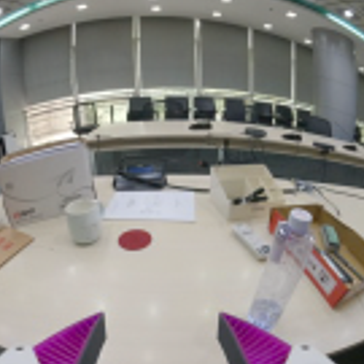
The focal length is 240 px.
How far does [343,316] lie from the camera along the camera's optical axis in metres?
0.354

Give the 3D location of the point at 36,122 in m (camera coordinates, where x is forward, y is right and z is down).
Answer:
(4.693, -3.352, -1.581)

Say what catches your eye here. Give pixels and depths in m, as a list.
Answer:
- pale table (157, 292): 0.440 m
- red disc (136, 241): 0.602 m

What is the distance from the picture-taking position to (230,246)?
59.3 cm

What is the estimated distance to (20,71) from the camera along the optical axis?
393.6 cm

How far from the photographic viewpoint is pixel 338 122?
3744mm

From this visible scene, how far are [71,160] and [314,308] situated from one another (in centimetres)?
76.3

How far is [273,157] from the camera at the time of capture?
345.6 centimetres

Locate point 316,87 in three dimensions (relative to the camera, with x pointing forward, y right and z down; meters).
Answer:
(4.020, 2.817, -2.128)

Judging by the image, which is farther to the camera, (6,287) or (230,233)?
(230,233)

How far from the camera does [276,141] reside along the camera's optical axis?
2017 millimetres

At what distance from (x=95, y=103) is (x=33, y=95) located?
1.579 meters

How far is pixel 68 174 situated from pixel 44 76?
5.184m

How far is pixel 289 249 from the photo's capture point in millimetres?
290

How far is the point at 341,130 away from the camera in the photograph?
3753 millimetres

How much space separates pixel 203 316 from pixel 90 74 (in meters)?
5.440

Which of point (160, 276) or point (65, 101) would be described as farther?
point (65, 101)

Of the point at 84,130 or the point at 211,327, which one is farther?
the point at 84,130
